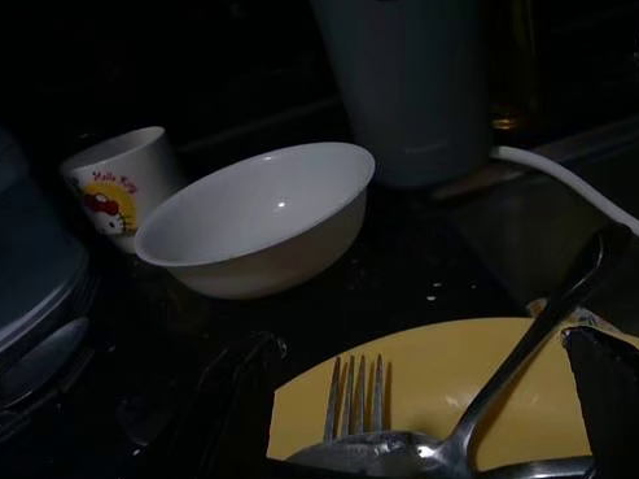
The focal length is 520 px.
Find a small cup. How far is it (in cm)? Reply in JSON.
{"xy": [121, 177], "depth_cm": 37.5}
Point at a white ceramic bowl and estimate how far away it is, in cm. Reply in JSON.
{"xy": [253, 229], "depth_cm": 36.1}
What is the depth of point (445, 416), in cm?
19.4
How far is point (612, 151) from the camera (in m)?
0.438
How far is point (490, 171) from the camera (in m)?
0.418
